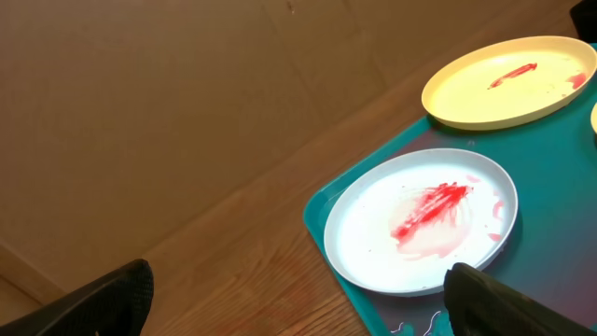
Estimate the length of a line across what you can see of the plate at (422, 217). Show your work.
True size ≈ 18.2 cm
Edges: (335, 268), (507, 174)
Size in pixels = sqrt((507 - 335)^2 + (268 - 174)^2) = 196 px
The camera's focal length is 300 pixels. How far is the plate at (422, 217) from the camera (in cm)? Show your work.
Distance = focal length * true size / size in pixels = 300 * 18.2 / 196 = 27.9 cm
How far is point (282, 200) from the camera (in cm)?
50.5
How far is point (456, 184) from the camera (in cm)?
31.4
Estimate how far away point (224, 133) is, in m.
0.598
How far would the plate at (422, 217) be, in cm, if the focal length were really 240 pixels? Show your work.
Distance = focal length * true size / size in pixels = 240 * 18.2 / 196 = 22.3 cm
